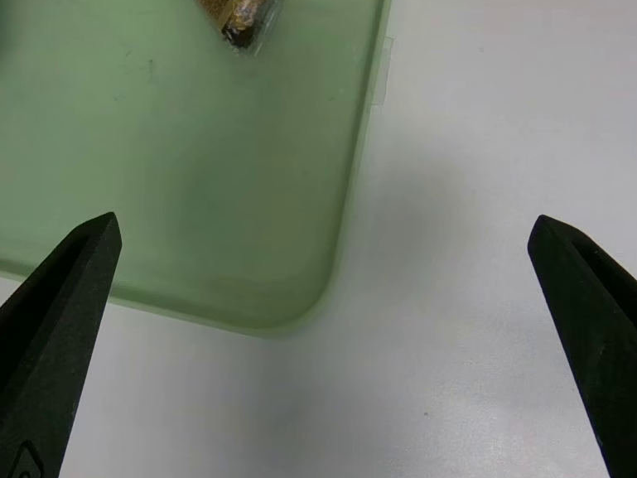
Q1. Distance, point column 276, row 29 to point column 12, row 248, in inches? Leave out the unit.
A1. 6.7

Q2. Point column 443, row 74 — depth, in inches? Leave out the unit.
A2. 9.5

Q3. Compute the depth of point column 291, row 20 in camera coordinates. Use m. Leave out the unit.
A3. 0.250

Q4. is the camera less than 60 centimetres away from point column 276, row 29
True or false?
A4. True

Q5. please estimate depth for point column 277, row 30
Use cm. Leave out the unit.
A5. 25.1

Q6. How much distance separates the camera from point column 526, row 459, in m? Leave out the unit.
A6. 0.224

